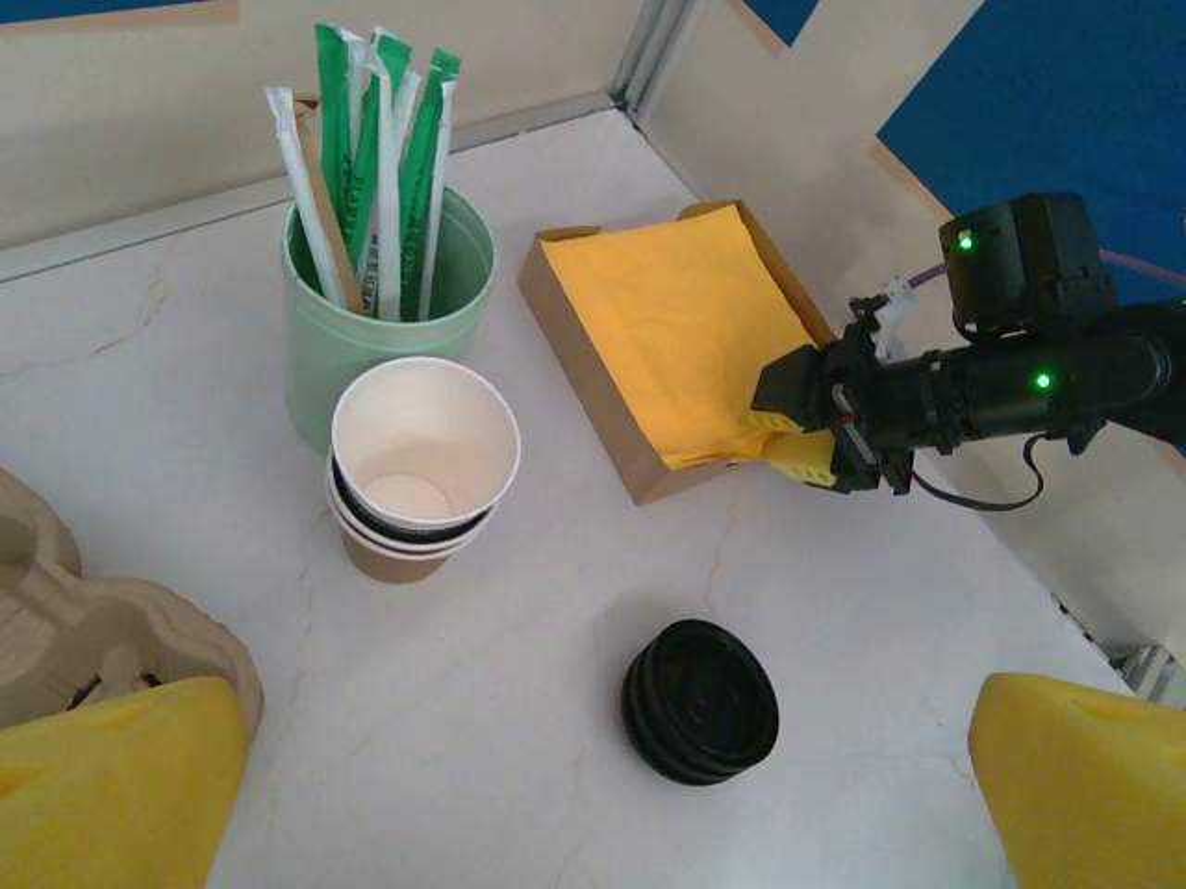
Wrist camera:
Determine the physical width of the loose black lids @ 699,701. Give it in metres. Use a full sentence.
Side to side, the width of the loose black lids @ 699,701 is about 0.087 metres.

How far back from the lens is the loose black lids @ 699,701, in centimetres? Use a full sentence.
The loose black lids @ 699,701 has a depth from the camera of 43.3 centimetres.

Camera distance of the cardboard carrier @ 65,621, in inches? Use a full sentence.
The camera is separated from the cardboard carrier @ 65,621 by 12.3 inches.

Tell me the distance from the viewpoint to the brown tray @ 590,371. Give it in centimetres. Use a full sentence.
The brown tray @ 590,371 lies at roughly 51.6 centimetres from the camera.

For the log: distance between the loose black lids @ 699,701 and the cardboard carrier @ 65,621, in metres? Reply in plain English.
Straight-line distance, the loose black lids @ 699,701 to the cardboard carrier @ 65,621: 0.325 metres.

